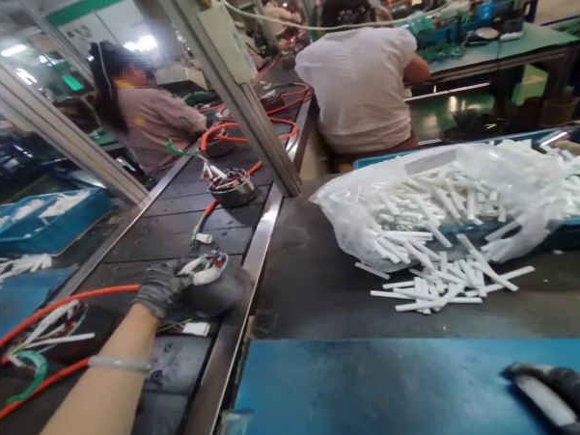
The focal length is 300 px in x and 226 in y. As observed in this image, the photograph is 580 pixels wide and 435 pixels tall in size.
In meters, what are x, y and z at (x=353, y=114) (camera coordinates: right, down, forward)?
(0.236, -0.503, 1.069)

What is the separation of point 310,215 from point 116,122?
4.099 ft

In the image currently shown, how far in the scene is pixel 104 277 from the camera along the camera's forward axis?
0.75 m

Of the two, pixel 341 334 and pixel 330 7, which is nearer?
pixel 341 334

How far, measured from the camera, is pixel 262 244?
0.64 meters

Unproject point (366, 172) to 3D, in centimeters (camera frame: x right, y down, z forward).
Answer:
(9.7, -7.6, 37.4)

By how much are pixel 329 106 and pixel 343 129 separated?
12.6cm

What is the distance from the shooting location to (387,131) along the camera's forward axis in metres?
1.16

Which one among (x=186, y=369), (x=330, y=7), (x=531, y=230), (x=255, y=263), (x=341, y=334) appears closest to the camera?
(x=531, y=230)

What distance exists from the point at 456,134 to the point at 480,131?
0.338ft

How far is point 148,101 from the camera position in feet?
4.04

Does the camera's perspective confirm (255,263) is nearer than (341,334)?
No

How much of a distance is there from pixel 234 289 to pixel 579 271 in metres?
0.50

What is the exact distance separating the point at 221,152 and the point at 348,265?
88.0cm

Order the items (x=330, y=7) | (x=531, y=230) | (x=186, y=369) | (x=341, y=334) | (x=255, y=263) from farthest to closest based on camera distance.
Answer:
(x=330, y=7) → (x=255, y=263) → (x=186, y=369) → (x=341, y=334) → (x=531, y=230)

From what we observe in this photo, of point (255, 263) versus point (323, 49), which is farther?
point (323, 49)

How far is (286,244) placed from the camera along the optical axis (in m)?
0.62

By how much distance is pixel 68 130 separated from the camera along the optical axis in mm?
787

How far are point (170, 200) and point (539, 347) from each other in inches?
37.08

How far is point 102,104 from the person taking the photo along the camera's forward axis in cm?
133.1

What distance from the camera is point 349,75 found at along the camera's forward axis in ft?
3.26

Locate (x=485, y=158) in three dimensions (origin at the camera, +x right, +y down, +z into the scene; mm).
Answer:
(230, -93, 347)

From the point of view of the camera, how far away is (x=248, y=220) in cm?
73.7
